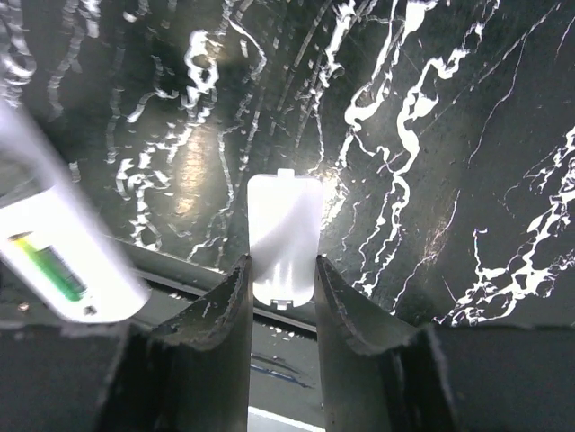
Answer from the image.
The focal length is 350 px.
**Report the depth value at pixel (388, 136). [centimeters]**
27.8 cm

**Which is further off, pixel (137, 268) or pixel (305, 161)?**
pixel (137, 268)

**Check whether the distance from the camera to pixel (314, 35) exceeds 10 cm.**
yes

**Along the viewing direction, how far away is pixel (137, 297) (centimeters)?**
18.3 cm

**Say whether pixel (436, 71) is located less than 50 cm from the camera that shot this.**
yes

**Work out how far pixel (462, 219) is from the camera's viewpoint. [centimeters]**
29.6 cm

